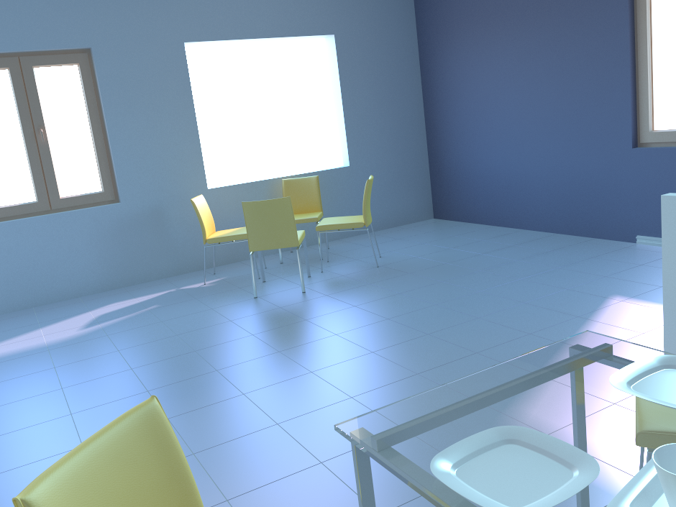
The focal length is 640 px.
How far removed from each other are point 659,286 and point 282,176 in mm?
3498

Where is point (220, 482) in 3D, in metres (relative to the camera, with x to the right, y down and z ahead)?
(-0.41, 0.80, 2.22)

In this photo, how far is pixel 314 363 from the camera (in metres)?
3.21

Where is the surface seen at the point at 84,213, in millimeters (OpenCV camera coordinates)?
(-2080, -325, 5238)

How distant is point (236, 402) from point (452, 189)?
14.0 feet

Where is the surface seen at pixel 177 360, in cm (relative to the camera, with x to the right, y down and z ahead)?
(-88, 59, 349)

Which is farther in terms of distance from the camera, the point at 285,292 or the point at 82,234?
the point at 82,234

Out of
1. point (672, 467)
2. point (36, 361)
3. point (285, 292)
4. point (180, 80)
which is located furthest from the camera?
point (180, 80)

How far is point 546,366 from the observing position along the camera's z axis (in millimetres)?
1412

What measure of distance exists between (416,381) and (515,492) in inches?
74.5

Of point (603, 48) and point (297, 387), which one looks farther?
point (603, 48)

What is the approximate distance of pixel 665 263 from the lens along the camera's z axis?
7.15 feet

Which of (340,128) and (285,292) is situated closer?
(285,292)

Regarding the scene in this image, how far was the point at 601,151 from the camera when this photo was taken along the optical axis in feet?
16.1

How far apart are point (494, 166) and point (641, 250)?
69.2 inches

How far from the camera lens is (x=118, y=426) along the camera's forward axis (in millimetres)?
1143

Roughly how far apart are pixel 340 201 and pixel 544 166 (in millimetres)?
1984

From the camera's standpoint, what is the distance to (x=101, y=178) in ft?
17.5

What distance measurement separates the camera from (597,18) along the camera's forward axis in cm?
471

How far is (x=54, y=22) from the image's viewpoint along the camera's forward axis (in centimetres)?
496

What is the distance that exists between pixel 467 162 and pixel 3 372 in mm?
4436

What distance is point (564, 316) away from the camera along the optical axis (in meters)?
3.44

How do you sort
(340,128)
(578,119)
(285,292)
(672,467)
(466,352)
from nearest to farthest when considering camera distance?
1. (672,467)
2. (466,352)
3. (285,292)
4. (578,119)
5. (340,128)
